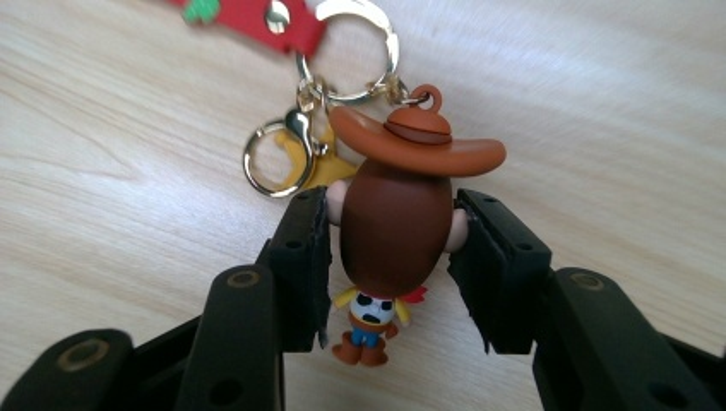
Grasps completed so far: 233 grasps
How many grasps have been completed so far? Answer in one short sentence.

So far, 233 grasps have been completed.

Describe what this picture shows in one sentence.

Two black gripper fingers hold the large head of a small toy figure with a brown hat, which is attached to a gold-coloured key ring with a clasp and a red strap.

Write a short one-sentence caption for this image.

A robotic gripper holds a cowboy figure keychain above a pale wood-grain surface.

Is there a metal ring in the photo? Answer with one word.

Yes

ok so pixel (338, 365) and pixel (358, 350), which one is further away from the camera in this shot

pixel (338, 365)

